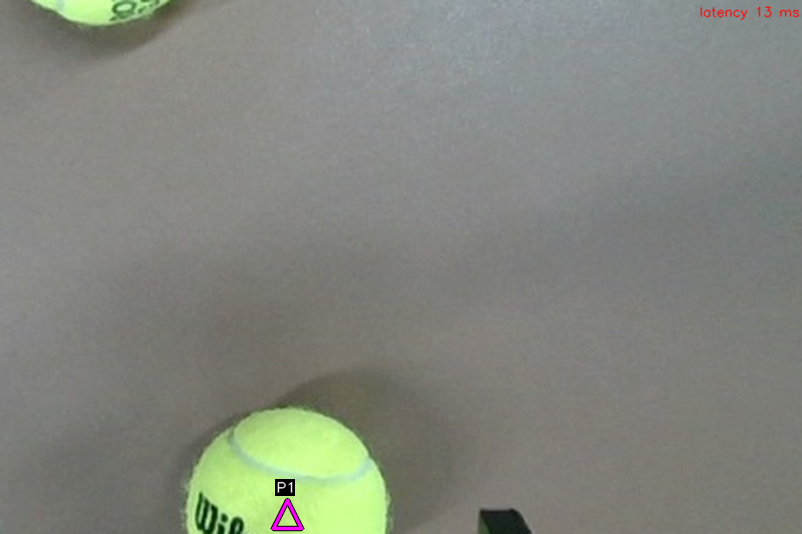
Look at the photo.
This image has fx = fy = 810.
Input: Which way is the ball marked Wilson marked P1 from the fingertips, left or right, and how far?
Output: 1.0 cm right
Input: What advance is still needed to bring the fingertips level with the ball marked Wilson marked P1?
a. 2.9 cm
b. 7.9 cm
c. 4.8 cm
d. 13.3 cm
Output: b.
